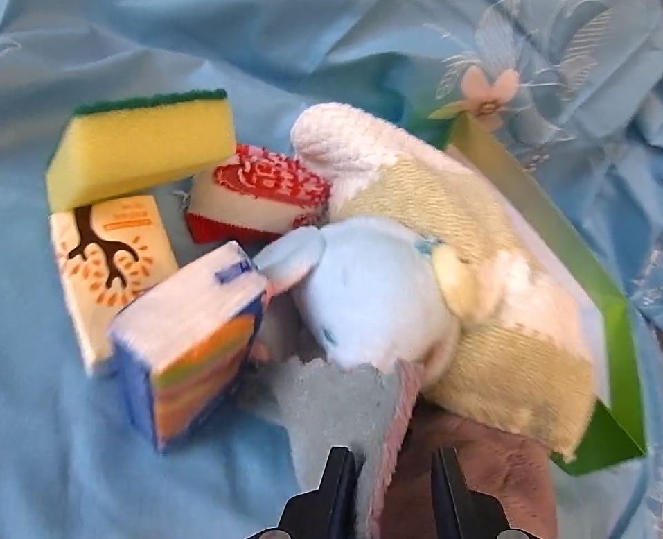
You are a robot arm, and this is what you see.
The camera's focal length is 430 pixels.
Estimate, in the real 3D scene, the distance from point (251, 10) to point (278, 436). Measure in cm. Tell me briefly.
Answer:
The estimated distance from point (278, 436) to point (251, 10) is 28.1 cm.
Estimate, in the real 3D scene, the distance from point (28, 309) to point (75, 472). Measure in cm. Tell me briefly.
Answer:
The estimated distance from point (75, 472) to point (28, 309) is 7.3 cm.
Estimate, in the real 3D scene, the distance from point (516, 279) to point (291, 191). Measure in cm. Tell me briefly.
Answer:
The estimated distance from point (291, 191) to point (516, 279) is 11.9 cm.
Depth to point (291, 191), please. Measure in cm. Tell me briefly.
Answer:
Point (291, 191) is at a depth of 21.5 cm.
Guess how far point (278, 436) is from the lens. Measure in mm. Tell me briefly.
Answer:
The distance between the lens and point (278, 436) is 187 mm.
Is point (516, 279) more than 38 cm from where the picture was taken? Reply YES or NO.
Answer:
NO
